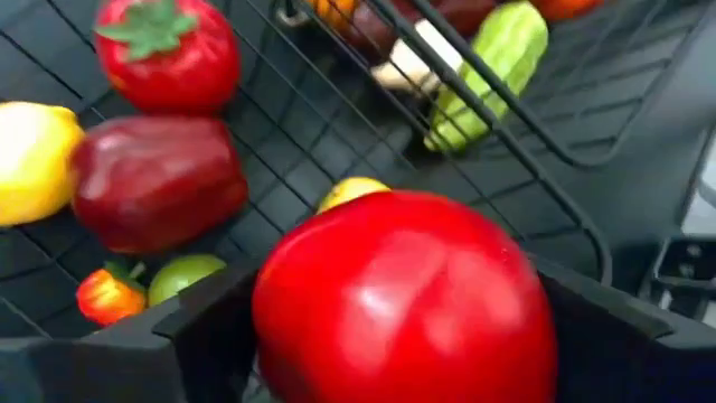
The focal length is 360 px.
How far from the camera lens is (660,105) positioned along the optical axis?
34.3 centimetres

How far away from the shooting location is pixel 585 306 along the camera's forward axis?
7.4 cm

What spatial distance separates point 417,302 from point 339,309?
14mm

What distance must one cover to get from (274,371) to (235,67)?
0.168 meters

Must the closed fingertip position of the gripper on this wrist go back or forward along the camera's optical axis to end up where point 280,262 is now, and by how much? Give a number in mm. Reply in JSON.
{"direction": "back", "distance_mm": 32}

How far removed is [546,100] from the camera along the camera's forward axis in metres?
0.308

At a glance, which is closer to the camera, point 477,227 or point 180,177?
point 477,227

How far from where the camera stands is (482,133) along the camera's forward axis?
0.243 m

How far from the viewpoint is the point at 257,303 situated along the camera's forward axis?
0.078 m

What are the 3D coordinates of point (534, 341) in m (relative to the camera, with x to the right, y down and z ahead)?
(0.034, 0.027, 0.069)

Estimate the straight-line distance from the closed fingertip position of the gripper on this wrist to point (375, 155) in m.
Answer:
0.165

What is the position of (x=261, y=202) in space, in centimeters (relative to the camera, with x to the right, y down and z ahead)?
(-6.6, -0.2, 24.0)

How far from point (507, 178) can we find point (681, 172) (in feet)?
0.638

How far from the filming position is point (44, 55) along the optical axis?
0.724ft

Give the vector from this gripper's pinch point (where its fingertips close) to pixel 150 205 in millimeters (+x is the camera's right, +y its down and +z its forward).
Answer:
(-105, -19, 53)

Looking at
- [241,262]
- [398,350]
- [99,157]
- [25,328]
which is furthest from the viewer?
[25,328]

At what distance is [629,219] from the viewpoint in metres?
0.319

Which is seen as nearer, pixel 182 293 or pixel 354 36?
pixel 182 293

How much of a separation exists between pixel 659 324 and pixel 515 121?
0.257 meters

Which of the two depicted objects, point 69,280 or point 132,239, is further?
point 69,280

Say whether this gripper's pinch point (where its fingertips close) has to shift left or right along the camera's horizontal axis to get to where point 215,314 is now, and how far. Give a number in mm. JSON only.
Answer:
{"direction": "left", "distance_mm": 39}

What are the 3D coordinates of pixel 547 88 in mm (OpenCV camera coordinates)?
(162, -100, 312)

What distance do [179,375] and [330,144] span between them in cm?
21.0

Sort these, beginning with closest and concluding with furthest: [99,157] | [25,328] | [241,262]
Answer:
[241,262] < [99,157] < [25,328]

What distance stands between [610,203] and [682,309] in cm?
9.8

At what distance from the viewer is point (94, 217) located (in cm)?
15.7

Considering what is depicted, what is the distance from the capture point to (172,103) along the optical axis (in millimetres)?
179
